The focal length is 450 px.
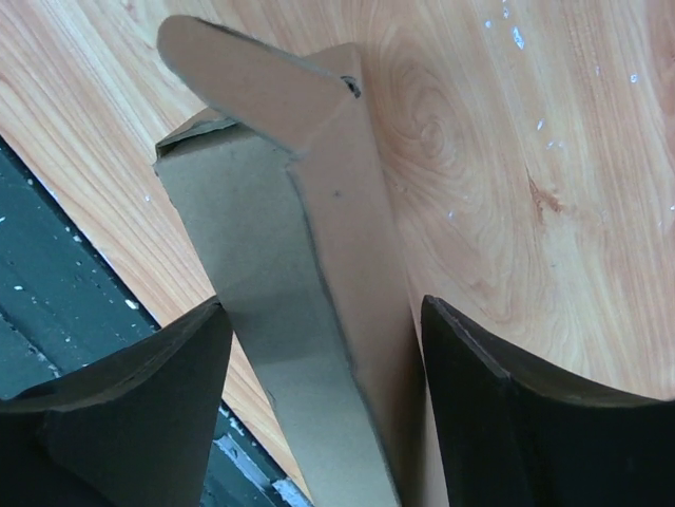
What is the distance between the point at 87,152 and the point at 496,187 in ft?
0.606

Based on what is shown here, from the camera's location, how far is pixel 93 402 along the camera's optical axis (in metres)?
0.063

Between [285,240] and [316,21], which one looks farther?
[316,21]

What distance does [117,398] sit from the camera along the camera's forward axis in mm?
68

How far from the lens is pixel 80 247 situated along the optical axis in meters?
0.215

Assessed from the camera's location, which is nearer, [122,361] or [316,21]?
[122,361]

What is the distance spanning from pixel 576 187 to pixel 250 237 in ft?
0.556

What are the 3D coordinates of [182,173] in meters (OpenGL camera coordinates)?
(-0.036, 0.018, -0.104)

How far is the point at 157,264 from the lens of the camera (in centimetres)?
22.2

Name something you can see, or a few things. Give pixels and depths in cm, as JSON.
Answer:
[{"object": "box", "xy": [294, 243], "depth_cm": 10.7}]

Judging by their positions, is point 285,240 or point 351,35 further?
point 351,35

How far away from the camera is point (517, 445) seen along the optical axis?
71mm

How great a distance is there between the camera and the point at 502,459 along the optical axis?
7.7 centimetres

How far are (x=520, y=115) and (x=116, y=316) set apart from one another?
219mm

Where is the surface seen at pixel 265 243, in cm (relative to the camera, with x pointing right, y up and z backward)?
(-1.7, 0.2, -10.9)

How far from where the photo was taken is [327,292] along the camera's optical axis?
0.365 feet

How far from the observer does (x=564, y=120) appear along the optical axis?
0.197 m

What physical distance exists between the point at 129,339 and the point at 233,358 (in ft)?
0.187
